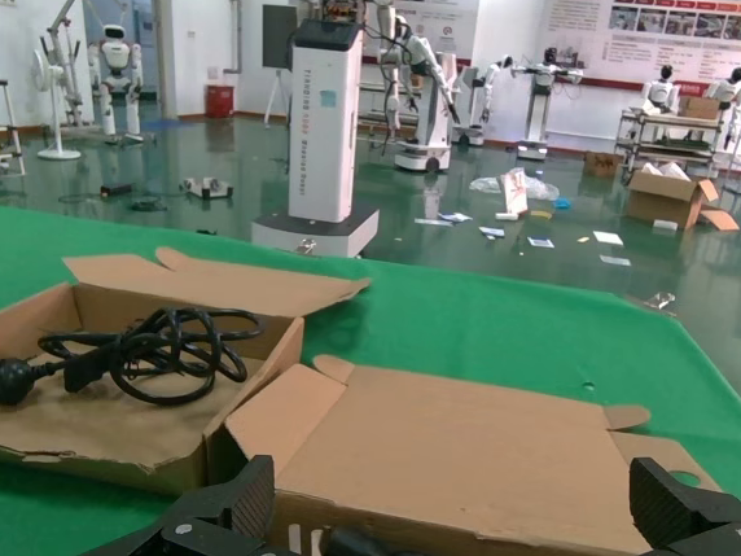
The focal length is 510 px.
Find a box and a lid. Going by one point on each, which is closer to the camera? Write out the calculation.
Box: at (455, 469), depth: about 33.6 cm
Lid: at (123, 271), depth: about 58.8 cm
Comparison: 33.6 < 58.8
Closer to the camera: box
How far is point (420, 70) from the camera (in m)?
5.277
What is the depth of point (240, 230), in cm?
335.5
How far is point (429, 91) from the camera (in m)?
5.418
